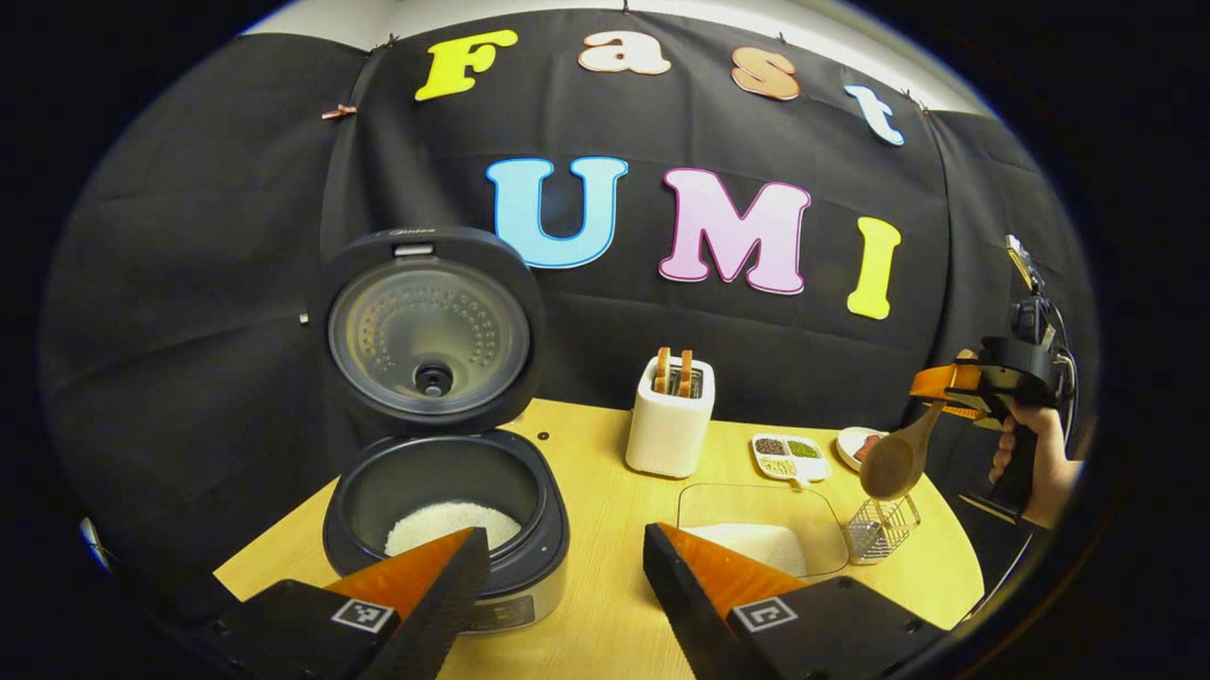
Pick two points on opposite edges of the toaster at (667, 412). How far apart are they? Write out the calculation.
Real span ~ 11.8 cm
Opposite edges: (634, 406), (709, 421)
Span in the image = sqrt((709 - 634)**2 + (421 - 406)**2) = 76 px
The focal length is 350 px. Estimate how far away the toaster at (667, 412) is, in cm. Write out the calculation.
Distance from the camera = focal length * real span / span in the image = 350 * 11.8 / 76 = 54.3 cm
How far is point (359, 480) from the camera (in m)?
0.300
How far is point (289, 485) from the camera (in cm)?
69.7
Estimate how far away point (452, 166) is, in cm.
71.4
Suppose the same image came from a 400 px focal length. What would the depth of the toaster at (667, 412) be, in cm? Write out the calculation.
Distance from the camera = focal length * real span / span in the image = 400 * 11.8 / 76 = 62.1 cm
